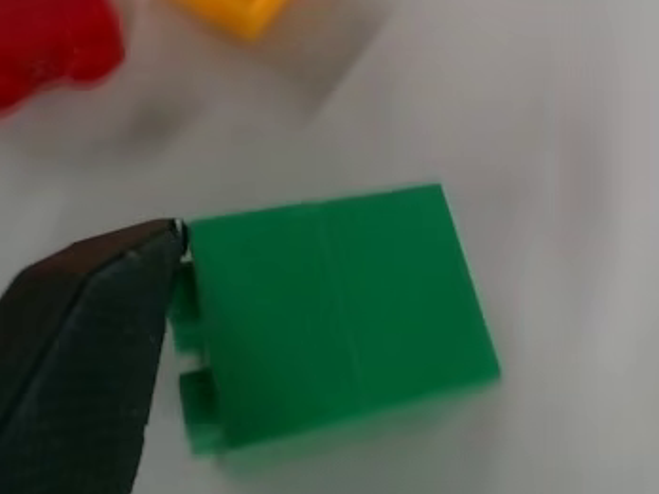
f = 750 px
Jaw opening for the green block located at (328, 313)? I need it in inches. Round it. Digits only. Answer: 2
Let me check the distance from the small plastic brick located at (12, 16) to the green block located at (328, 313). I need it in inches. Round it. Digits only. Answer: 3
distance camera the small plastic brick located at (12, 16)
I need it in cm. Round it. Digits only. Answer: 13
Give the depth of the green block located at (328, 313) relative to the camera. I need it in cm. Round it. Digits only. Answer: 11
